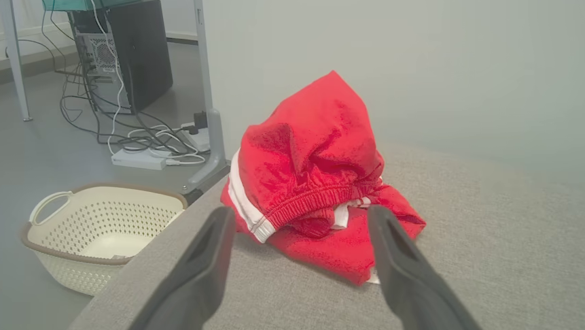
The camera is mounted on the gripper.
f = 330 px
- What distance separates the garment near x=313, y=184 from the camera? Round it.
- The camera sees the garment near x=313, y=184 at a depth of 29 centimetres.
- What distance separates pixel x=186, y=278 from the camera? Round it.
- The camera sees pixel x=186, y=278 at a depth of 8 centimetres.
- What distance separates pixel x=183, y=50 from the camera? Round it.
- The camera sees pixel x=183, y=50 at a depth of 305 centimetres.
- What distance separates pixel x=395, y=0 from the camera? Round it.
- The camera sees pixel x=395, y=0 at a depth of 70 centimetres.
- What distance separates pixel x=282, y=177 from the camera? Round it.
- The camera sees pixel x=282, y=177 at a depth of 30 centimetres.
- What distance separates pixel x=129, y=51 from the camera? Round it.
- The camera sees pixel x=129, y=51 at a depth of 160 centimetres.
